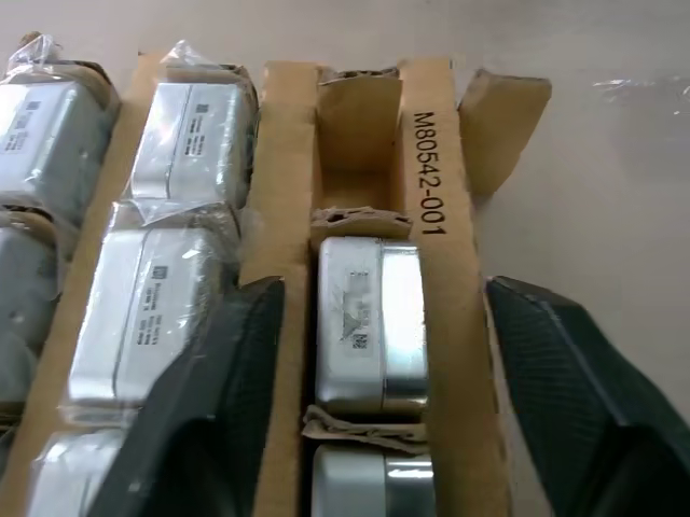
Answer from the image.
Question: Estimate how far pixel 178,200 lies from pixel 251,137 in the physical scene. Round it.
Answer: 3 centimeters

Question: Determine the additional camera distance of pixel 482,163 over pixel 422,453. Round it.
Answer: 6 centimeters

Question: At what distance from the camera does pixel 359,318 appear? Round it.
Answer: 9 centimeters

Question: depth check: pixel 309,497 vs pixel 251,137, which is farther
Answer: pixel 251,137

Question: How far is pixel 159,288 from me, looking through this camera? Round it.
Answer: 9 centimeters

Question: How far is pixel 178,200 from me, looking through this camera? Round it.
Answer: 10 centimeters

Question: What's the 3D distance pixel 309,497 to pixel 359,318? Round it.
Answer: 4 centimeters

